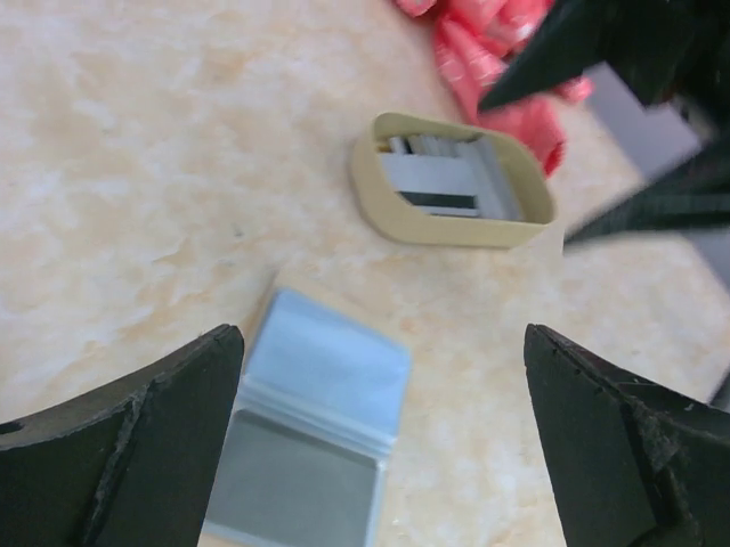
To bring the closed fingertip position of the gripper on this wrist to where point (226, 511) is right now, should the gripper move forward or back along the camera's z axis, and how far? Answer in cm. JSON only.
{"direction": "forward", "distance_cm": 8.0}

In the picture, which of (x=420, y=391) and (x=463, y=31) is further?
(x=463, y=31)

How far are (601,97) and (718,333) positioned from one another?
0.38m

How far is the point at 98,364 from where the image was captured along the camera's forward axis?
0.791 ft

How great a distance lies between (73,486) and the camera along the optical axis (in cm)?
7.0

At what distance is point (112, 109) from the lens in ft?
1.03

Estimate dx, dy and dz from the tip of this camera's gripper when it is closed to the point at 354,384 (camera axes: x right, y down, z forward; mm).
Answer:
(-11, 46, 141)

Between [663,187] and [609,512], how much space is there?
155 millimetres

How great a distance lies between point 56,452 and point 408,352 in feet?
0.88

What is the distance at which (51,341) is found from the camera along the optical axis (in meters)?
0.24

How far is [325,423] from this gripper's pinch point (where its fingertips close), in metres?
0.14

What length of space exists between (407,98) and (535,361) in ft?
1.30

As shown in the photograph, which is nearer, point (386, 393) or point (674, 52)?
point (674, 52)

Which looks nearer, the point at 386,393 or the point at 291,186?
the point at 386,393

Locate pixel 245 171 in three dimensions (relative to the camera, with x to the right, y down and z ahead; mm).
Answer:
(-81, -70, 340)

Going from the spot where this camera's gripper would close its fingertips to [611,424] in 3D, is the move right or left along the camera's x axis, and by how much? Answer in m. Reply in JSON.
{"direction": "right", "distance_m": 0.041}

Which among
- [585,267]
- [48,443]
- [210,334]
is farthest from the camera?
[585,267]

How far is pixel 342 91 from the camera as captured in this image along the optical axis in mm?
435

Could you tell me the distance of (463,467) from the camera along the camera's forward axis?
0.31 meters

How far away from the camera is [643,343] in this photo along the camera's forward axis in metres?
0.48

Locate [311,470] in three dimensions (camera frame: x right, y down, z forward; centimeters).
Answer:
(-2.7, 10.2, 25.6)

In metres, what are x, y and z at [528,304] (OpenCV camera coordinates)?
(0.141, 0.027, 0.421)

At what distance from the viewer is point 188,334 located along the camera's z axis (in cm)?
26.9

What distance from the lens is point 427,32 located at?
1.855ft

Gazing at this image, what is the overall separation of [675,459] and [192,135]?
33.2cm

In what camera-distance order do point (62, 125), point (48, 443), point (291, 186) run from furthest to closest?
point (291, 186)
point (62, 125)
point (48, 443)

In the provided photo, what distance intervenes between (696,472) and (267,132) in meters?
0.35
